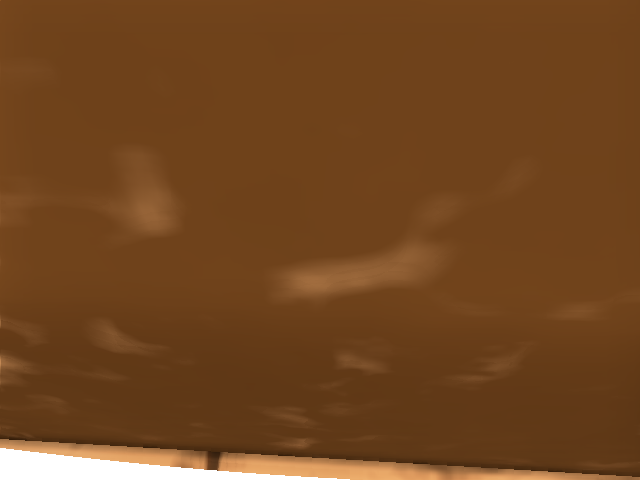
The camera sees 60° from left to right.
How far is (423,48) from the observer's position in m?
0.101

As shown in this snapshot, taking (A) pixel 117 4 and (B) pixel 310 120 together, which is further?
(B) pixel 310 120

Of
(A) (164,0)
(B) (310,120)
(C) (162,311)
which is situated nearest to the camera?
(A) (164,0)

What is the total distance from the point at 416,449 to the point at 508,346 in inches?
8.75

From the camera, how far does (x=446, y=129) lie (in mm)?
119

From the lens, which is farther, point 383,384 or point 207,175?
point 383,384

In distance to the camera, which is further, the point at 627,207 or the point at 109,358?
the point at 109,358

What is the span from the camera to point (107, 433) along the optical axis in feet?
1.392

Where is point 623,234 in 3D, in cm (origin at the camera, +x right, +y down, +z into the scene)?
(8.2, -0.1, 15.0)

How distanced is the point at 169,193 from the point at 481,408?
0.234 meters

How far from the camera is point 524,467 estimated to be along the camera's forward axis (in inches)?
18.03

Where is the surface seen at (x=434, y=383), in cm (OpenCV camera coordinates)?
(5.7, 7.1, 27.4)

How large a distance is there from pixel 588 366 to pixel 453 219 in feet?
0.451

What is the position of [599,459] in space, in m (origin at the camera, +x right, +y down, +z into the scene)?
(0.209, 0.164, 0.414)

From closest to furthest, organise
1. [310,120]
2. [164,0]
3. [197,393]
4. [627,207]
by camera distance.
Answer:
[164,0]
[310,120]
[627,207]
[197,393]

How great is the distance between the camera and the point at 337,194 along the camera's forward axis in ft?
0.463

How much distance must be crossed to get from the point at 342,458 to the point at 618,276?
34.9 cm

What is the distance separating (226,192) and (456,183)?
0.058 metres

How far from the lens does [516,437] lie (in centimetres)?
36.5

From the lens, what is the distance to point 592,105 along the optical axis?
11.1 cm

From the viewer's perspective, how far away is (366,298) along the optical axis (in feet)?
0.635

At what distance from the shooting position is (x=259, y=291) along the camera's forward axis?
0.193 metres

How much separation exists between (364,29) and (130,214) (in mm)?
88
